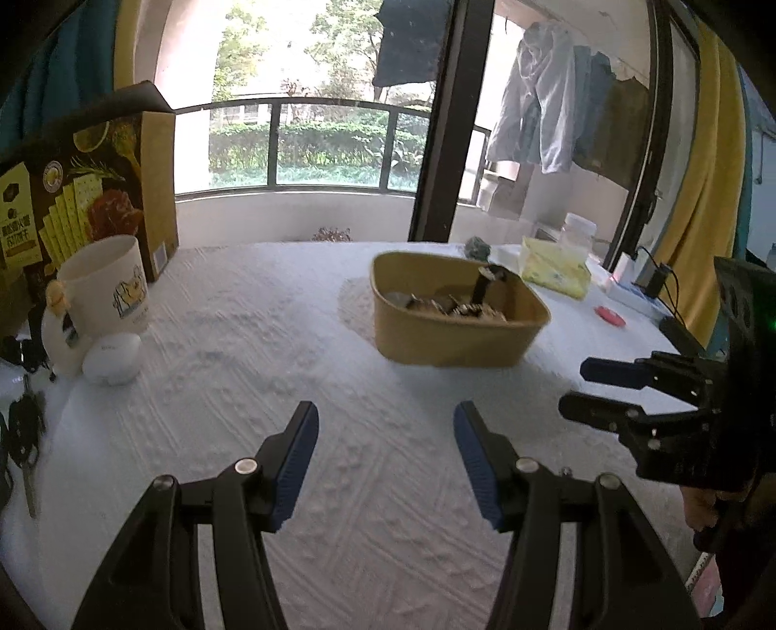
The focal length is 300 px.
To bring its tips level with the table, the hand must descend 2.5 in.
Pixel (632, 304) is 0.7 in above the table.
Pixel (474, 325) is 1.9 in above the table.
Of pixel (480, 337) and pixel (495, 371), pixel (495, 371) is lower.
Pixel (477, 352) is 0.8 in above the table.
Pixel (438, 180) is 3.7 in above the table.
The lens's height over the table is 6.7 in.
